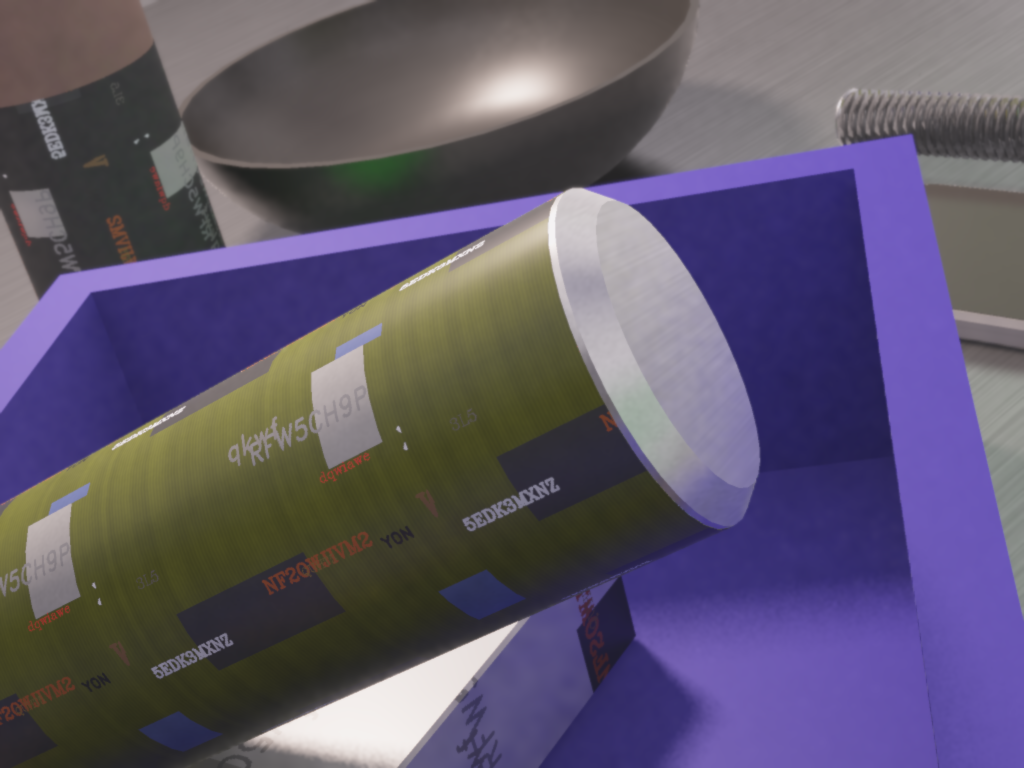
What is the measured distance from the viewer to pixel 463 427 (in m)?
0.22

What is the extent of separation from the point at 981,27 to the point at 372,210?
25.5cm

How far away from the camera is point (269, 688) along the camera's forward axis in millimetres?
241

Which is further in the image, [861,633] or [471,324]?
[861,633]

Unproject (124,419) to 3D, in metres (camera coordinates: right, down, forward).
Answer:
(-0.091, 0.008, 0.385)

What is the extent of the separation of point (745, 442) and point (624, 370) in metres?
0.04

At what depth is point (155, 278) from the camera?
0.38 metres

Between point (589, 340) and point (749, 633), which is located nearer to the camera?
point (589, 340)

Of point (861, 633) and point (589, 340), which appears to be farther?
point (861, 633)

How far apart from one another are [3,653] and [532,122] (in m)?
0.27

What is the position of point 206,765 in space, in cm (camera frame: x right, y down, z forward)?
(-5.3, 6.7, 28.5)

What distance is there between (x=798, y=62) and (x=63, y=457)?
36.1 centimetres

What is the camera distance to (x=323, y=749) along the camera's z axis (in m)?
0.28

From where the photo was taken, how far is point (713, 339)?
0.25 meters

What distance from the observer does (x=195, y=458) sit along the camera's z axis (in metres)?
0.24

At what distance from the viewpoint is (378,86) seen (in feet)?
2.07

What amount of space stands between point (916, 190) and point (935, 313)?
0.05m

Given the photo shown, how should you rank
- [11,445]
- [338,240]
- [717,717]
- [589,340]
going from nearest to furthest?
[589,340] → [717,717] → [11,445] → [338,240]

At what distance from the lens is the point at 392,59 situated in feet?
2.08

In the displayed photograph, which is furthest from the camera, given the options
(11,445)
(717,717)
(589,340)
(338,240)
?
(338,240)

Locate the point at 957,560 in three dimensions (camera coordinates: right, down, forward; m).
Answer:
(0.060, 0.024, 0.220)

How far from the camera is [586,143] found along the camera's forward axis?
1.625ft

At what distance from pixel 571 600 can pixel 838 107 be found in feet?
0.82
